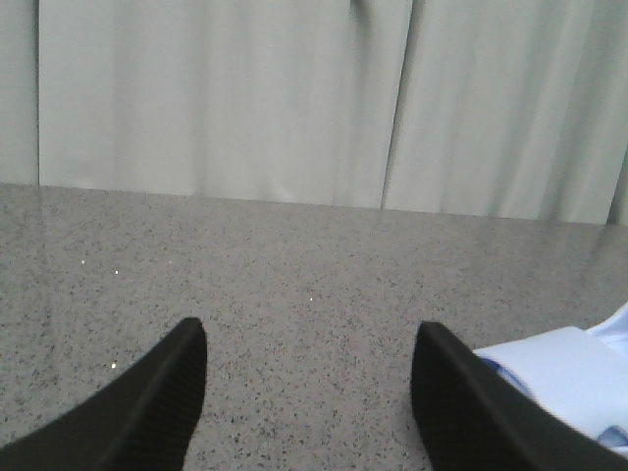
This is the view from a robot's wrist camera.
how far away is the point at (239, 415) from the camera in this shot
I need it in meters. 0.285 m.
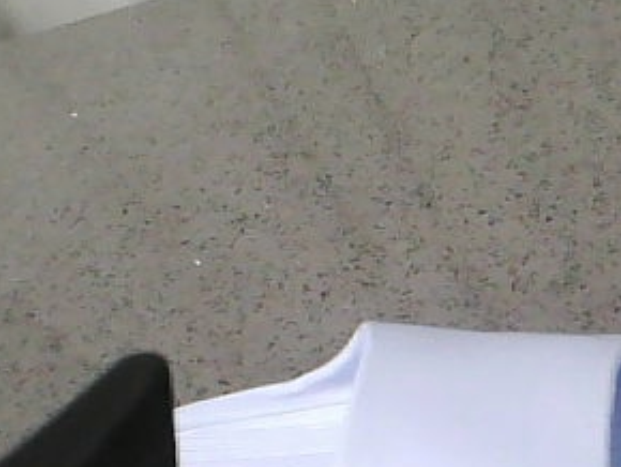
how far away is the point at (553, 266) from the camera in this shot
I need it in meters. 0.388 m.
